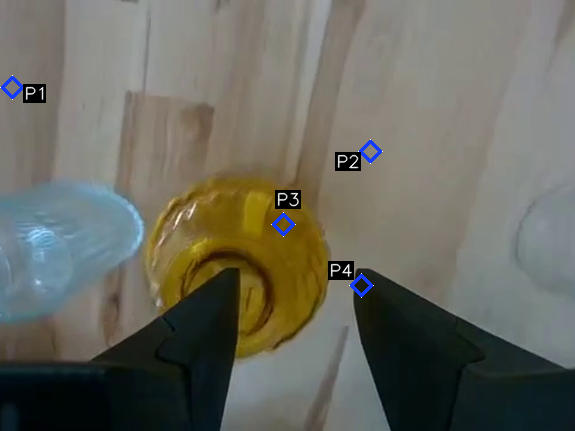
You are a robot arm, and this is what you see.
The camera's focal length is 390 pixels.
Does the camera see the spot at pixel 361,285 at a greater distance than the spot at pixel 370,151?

no

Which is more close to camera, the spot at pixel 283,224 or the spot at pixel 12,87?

spot at pixel 283,224

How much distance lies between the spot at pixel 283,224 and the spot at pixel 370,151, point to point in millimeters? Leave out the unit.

89

